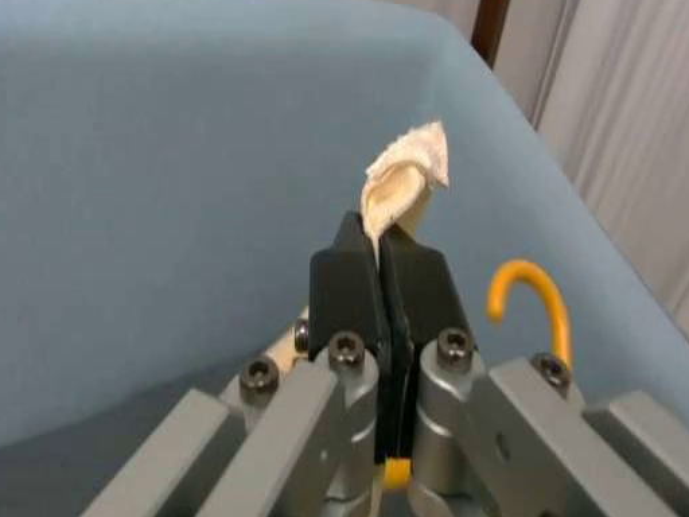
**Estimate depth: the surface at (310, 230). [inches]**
25.6 in

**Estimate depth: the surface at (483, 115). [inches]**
24.7 in

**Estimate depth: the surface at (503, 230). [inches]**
24.0 in

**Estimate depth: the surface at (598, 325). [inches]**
19.0 in

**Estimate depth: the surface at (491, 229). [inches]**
24.7 in

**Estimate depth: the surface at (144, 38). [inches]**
17.9 in

